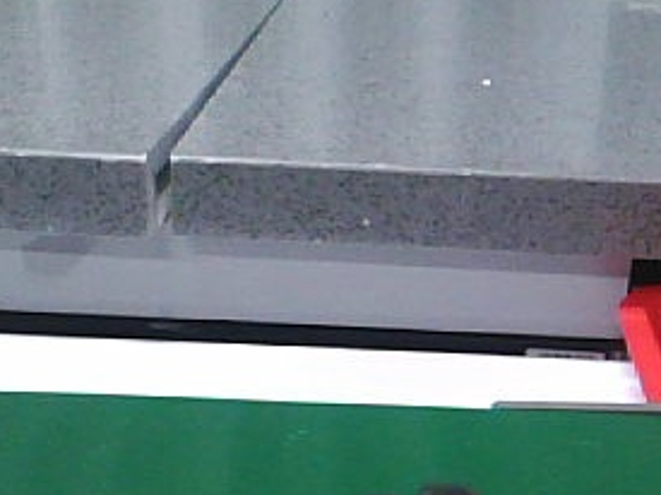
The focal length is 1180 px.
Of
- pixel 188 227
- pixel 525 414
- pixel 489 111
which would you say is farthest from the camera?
pixel 489 111

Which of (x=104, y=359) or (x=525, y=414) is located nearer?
(x=525, y=414)

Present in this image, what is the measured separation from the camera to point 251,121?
1.934 feet

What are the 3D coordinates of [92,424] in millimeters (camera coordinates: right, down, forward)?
(-74, 55, 375)

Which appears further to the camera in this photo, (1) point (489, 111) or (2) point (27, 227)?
(1) point (489, 111)

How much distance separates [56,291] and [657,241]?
28.6cm

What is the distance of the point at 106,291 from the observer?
57.9cm

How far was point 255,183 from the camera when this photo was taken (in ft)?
1.755

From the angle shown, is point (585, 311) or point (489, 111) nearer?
point (585, 311)

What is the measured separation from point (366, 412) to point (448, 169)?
178 millimetres

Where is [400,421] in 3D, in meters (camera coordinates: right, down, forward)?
(0.022, 0.056, 0.376)

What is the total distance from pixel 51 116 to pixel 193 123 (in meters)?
0.069

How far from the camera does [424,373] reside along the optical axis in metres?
0.547

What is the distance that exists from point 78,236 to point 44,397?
18.6 cm

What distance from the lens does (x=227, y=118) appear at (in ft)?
1.945

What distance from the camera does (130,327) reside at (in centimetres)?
58.5

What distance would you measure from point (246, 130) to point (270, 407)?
22.1 centimetres

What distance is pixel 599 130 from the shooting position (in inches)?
23.17

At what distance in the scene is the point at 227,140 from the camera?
56.0 centimetres

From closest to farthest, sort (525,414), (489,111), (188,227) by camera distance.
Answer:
(525,414) → (188,227) → (489,111)

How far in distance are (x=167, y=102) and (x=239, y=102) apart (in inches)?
1.44

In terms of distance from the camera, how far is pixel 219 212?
1.779ft

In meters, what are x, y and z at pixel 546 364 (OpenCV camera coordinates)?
(0.103, 0.056, 0.558)
